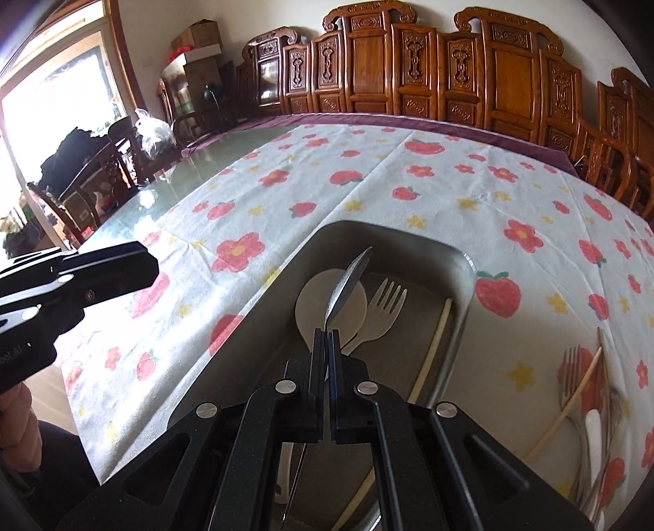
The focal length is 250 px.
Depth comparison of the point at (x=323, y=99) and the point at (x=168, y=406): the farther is the point at (x=323, y=99).
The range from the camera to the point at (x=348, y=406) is 74 millimetres.
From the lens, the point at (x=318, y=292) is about 185 millimetres away.
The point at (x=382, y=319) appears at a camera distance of 184 millimetres.
